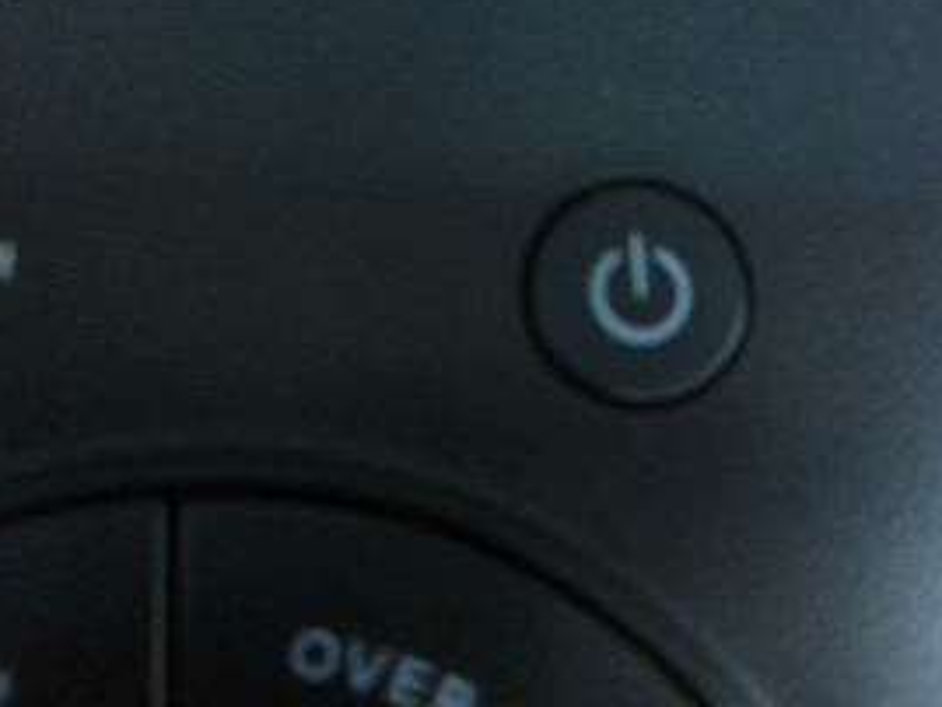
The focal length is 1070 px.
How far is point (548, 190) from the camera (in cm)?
5.8
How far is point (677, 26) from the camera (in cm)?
6.0
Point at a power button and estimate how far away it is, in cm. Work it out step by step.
Position in the image: (639, 295)
Edge pixels: (530, 292), (747, 292)
Size in pixels = 747 - 530 = 217 px
Real size ≈ 1.2 cm
Depth = focal length × real size / size in pixels = 1070 × 1.2 / 217 = 5.9 cm
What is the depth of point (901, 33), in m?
0.06
